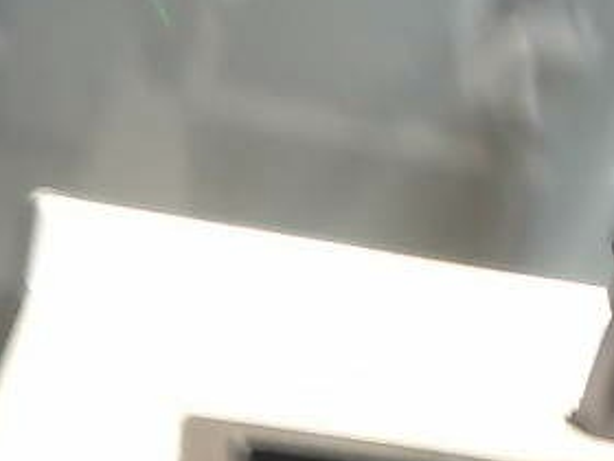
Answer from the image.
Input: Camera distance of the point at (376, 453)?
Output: about 48.2 cm
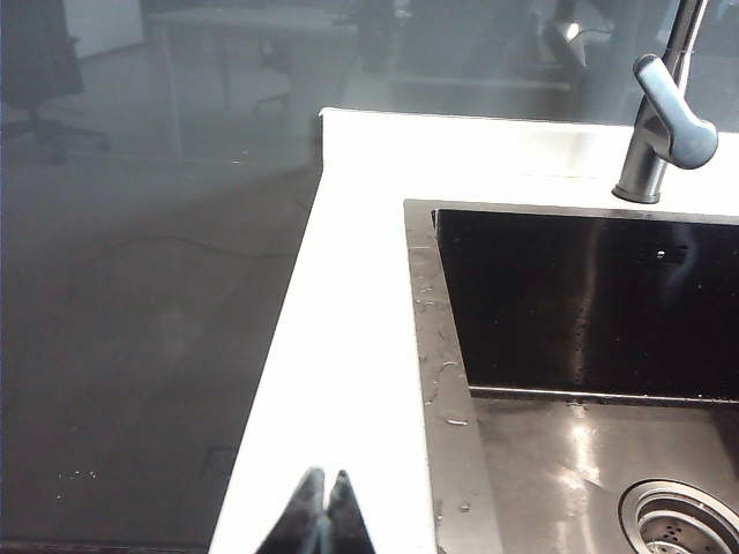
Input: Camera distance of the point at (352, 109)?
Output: about 58.5 cm
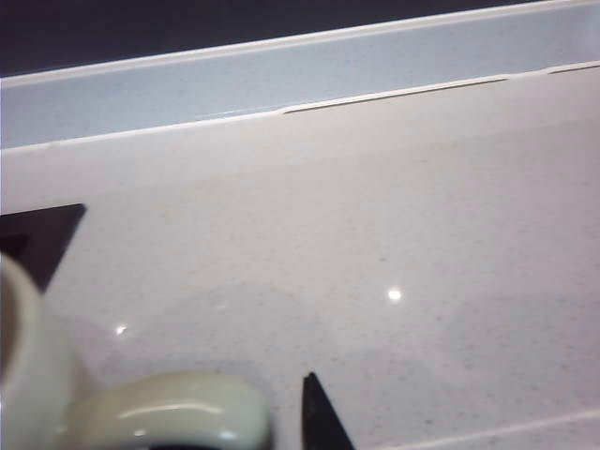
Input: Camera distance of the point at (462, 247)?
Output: about 21.4 cm
